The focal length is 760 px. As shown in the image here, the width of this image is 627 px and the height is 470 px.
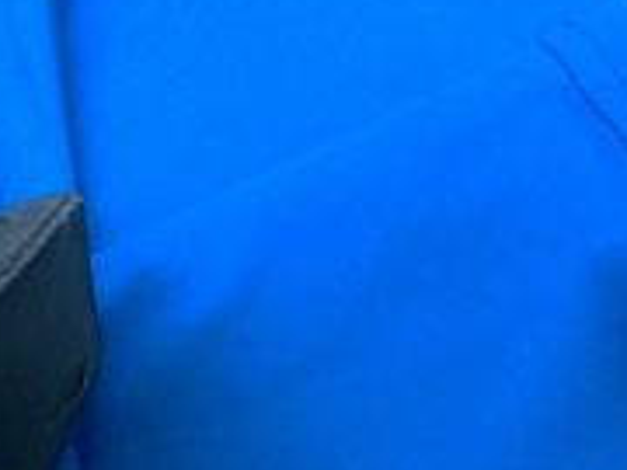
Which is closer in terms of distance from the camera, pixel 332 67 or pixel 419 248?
pixel 419 248

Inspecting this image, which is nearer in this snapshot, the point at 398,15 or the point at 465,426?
the point at 465,426

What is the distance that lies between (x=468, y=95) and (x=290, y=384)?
0.067 meters

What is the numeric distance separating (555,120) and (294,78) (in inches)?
2.03

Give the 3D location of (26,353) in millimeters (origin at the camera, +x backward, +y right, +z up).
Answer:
(-80, -30, -12)

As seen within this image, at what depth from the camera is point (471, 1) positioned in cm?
16.0

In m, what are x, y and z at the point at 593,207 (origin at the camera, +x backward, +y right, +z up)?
(-0.127, 0.047, 0.005)

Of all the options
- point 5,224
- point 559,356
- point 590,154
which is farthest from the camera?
point 590,154

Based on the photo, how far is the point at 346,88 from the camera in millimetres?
150

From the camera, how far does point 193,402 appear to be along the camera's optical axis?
10.5cm

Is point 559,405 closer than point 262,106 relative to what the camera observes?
Yes

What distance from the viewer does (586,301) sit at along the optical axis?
0.114 meters

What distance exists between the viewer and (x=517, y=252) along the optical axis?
0.393 feet

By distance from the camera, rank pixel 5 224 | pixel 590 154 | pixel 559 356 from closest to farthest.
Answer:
pixel 5 224 < pixel 559 356 < pixel 590 154

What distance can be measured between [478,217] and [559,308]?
20mm

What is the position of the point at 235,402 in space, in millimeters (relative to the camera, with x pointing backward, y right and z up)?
(-105, -11, -23)

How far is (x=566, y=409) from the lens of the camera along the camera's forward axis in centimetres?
10.2

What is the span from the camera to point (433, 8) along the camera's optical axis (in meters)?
0.159

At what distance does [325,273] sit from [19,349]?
4.8 cm

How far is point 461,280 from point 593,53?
0.064m

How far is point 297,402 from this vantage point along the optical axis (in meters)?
0.104

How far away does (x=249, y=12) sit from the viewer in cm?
16.0

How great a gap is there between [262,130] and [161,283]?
0.141 ft
